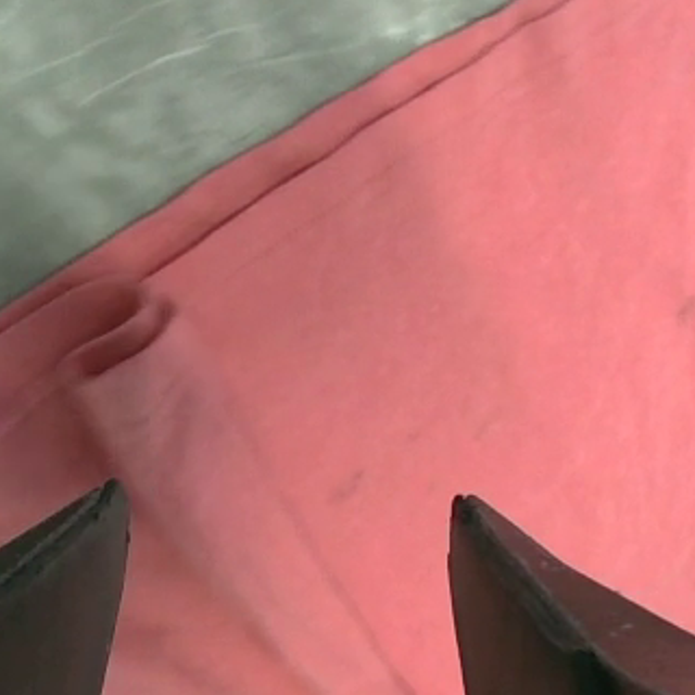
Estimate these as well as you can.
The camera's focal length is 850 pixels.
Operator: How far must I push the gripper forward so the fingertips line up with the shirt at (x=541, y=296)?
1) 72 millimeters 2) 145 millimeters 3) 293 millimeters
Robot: 2) 145 millimeters
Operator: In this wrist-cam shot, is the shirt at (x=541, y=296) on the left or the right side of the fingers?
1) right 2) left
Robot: 1) right
